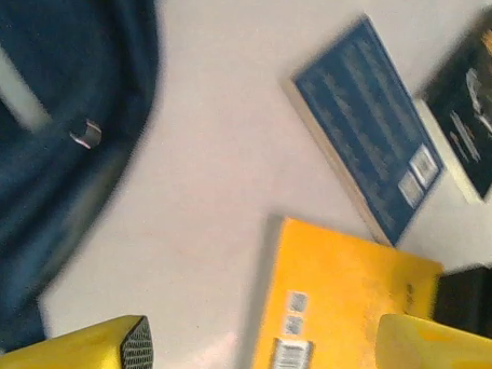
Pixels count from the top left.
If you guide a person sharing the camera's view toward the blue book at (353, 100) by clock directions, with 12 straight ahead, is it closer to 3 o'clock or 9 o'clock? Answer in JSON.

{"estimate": "3 o'clock"}

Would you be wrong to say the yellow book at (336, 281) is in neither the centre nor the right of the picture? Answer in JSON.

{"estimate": "yes"}

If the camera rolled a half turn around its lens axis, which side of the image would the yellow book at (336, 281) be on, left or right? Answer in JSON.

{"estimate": "left"}

